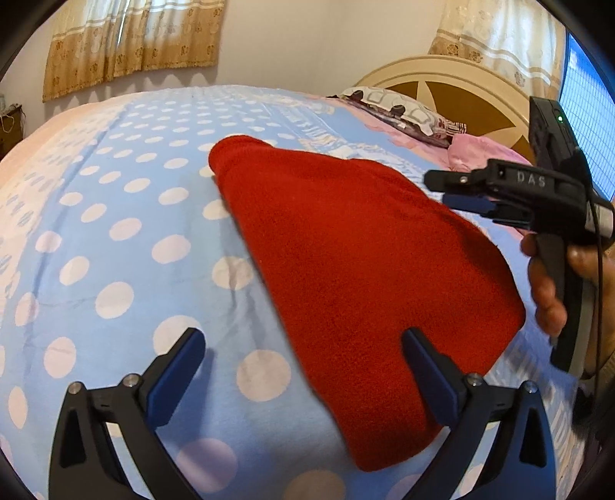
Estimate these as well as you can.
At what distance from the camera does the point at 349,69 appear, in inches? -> Somewhere near 45.4 in.
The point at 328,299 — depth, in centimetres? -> It's 11.6 cm away.
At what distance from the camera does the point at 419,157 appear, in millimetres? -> Roughly 455 mm from the viewpoint.
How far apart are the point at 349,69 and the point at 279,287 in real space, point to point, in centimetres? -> roughly 169.1 cm
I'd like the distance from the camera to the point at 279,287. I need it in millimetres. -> Estimated at 126 mm.
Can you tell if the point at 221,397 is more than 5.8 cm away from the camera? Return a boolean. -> true
